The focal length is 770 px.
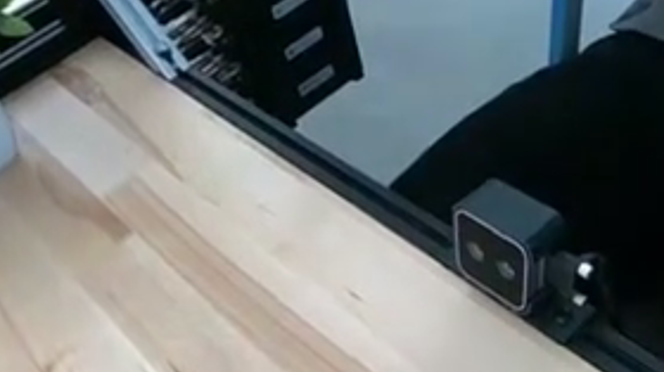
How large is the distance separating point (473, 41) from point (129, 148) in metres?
1.42

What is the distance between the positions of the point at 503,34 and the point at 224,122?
142.0 cm

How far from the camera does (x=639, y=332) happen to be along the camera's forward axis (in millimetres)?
334

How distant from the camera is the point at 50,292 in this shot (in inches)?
17.33

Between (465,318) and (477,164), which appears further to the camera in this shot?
(477,164)

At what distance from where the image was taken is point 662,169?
23.93 inches

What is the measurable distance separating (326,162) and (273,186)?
0.03 m

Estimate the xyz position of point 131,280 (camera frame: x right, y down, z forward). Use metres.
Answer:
(-0.112, 0.054, 0.432)

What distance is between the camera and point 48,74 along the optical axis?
24.16 inches

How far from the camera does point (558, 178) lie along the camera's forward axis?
61.4 cm

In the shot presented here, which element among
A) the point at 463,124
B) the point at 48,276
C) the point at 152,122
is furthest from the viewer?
the point at 463,124

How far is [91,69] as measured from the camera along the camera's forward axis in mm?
604

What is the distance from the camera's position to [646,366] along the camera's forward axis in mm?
318

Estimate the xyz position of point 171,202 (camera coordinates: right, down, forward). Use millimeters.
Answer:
(-97, 11, 472)

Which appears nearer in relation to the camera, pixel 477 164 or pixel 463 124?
pixel 477 164

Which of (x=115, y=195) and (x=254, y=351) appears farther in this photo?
(x=115, y=195)

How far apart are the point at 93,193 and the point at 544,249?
0.30m

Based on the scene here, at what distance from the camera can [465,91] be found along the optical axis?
170.9cm

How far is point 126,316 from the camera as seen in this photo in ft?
1.36

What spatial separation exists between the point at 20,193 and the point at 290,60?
0.32 metres

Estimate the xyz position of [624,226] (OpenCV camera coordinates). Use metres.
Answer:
(0.229, 0.032, 0.594)

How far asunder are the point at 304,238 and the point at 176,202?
0.09 meters

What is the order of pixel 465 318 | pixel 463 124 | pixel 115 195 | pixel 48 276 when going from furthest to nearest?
1. pixel 463 124
2. pixel 115 195
3. pixel 48 276
4. pixel 465 318
